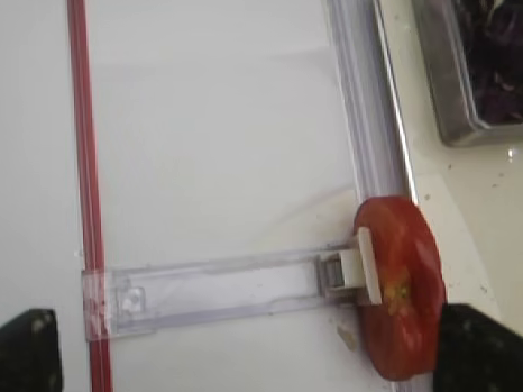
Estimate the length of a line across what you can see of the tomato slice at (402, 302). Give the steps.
Real span ≈ 8.8 cm
Endpoints: (396, 197), (407, 377)
Span in pixels = √((407 − 396)² + (377 − 197)²) = 180 px
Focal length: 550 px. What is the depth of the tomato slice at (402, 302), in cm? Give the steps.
Distance = focal length × real span ÷ span in pixels = 550 × 8.8 ÷ 180 = 26.9 cm
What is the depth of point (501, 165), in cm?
34.4
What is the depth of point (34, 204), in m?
0.313
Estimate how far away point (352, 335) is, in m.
0.317
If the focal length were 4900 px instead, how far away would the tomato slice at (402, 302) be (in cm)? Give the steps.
Distance = focal length × real span ÷ span in pixels = 4900 × 8.8 ÷ 180 = 239.6 cm
